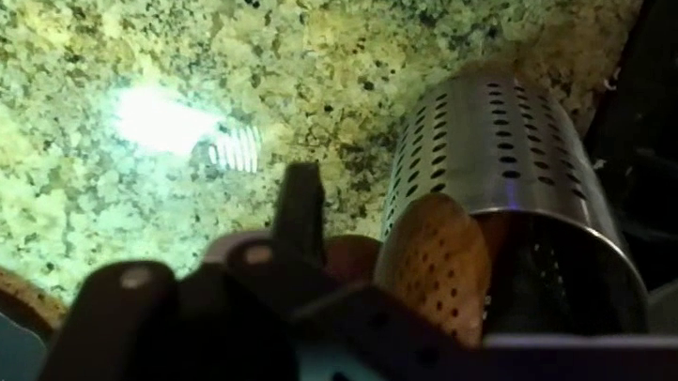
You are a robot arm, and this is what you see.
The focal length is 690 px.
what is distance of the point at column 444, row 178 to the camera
about 31.9cm
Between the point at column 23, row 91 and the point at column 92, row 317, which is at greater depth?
the point at column 23, row 91
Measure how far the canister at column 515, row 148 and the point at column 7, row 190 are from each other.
about 37.9cm
